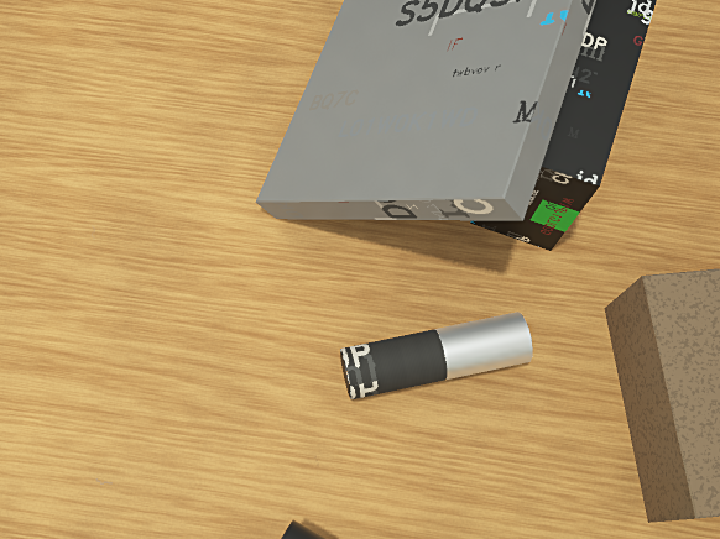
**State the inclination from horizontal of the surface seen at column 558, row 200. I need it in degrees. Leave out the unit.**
90

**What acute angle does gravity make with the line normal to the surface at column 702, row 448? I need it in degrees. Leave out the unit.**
0

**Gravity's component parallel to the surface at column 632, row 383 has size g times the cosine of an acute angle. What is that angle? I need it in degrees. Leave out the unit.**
0

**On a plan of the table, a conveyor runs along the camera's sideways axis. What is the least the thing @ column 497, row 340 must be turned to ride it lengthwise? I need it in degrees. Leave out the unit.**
13

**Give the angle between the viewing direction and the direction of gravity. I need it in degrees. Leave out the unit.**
19

